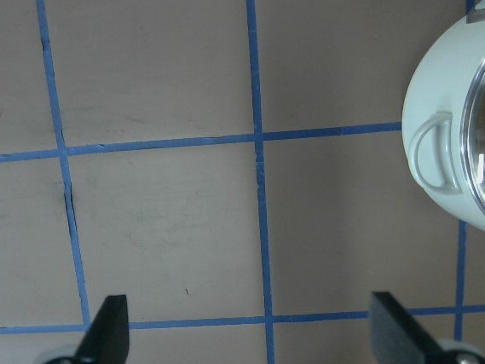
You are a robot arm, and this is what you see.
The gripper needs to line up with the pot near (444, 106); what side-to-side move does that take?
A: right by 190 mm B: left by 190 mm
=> A: right by 190 mm
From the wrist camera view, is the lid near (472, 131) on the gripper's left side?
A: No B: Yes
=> A: No
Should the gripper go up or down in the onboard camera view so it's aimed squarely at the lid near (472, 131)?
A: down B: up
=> B: up
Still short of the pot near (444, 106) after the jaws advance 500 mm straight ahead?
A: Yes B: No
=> B: No
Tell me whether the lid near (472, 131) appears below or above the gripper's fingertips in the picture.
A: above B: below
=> A: above
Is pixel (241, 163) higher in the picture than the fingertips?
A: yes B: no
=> A: yes
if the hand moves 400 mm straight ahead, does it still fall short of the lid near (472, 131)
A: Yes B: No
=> B: No
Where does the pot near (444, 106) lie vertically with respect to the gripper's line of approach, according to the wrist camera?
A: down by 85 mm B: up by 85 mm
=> B: up by 85 mm
